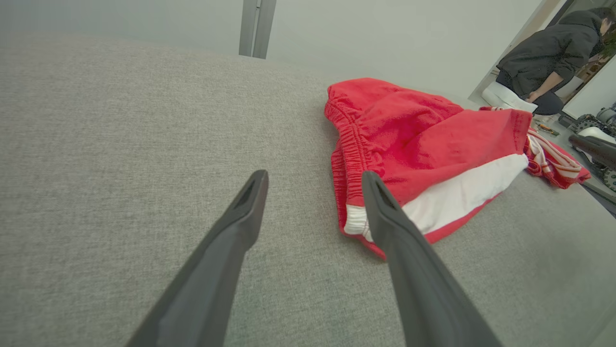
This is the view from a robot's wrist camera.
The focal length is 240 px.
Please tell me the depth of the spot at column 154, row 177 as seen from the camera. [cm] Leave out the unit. 16.1
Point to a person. column 548, row 53
